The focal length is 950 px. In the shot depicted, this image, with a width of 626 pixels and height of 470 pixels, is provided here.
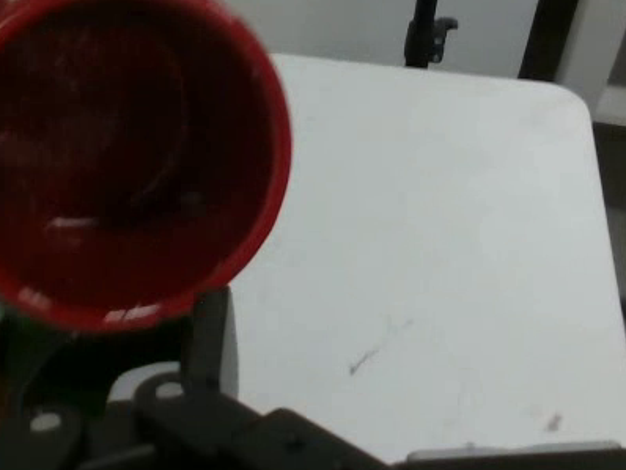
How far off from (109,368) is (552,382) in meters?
0.229

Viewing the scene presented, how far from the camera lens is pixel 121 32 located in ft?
0.974

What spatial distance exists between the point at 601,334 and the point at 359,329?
132 millimetres

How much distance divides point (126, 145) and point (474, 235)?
0.974 ft

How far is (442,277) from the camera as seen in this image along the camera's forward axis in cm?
54.7

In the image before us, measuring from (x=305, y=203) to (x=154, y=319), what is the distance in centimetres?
31.7

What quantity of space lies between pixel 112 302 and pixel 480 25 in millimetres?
941

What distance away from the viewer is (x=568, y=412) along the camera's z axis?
49.2 centimetres

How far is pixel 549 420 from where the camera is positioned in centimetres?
48.8

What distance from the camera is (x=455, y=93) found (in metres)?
0.662

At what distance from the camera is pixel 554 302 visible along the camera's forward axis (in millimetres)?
540

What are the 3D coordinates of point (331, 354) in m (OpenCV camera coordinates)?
(0.009, 0.063, 0.505)

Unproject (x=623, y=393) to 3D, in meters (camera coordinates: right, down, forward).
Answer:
(0.159, 0.081, 0.502)

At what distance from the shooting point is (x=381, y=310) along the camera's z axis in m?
0.527

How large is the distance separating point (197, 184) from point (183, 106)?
1.07 inches

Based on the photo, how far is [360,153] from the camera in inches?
24.18

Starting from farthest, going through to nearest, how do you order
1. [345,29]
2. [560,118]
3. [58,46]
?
[345,29] > [560,118] > [58,46]

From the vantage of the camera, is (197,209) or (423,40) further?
(423,40)

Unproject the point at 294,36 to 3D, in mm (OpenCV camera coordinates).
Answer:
(-22, -244, 1159)

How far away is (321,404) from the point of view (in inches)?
19.03

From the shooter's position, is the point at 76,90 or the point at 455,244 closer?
the point at 76,90

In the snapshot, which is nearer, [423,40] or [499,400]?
[499,400]

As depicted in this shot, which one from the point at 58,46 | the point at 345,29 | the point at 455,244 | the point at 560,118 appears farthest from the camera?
the point at 345,29
